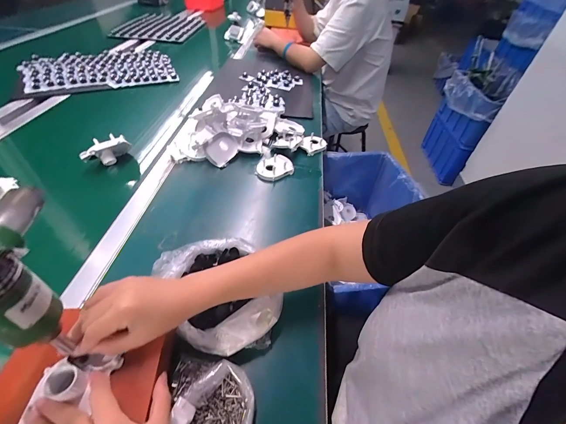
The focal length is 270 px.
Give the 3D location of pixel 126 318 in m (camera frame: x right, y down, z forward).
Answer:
(-0.153, 0.104, 0.268)

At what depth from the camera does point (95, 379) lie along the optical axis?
265mm

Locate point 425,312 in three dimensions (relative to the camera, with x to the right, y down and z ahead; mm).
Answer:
(131, 93, 252)

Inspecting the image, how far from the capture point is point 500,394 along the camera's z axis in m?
0.18

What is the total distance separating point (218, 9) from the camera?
1700 mm

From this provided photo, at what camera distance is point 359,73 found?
112.6 centimetres

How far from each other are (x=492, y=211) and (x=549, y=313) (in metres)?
0.07

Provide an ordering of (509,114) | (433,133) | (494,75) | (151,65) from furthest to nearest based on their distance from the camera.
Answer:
1. (433,133)
2. (494,75)
3. (509,114)
4. (151,65)

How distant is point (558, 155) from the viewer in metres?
1.27

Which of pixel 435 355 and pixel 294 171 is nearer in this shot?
pixel 435 355

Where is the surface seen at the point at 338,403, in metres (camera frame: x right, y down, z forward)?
(0.070, 0.245, 0.349)

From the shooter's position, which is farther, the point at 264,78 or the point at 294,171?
the point at 264,78

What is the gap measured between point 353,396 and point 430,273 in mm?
171

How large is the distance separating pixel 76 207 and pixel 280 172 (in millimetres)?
848

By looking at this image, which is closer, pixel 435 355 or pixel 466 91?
pixel 435 355

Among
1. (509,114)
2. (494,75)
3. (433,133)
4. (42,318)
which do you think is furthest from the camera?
(433,133)

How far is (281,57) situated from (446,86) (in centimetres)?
95.7

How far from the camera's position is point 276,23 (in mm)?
1451

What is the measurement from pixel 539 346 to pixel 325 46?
1.10 metres

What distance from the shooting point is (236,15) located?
1451mm

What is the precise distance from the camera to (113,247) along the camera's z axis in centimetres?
46.0

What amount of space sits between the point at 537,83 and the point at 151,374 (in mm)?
1537

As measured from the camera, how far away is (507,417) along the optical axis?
0.594ft
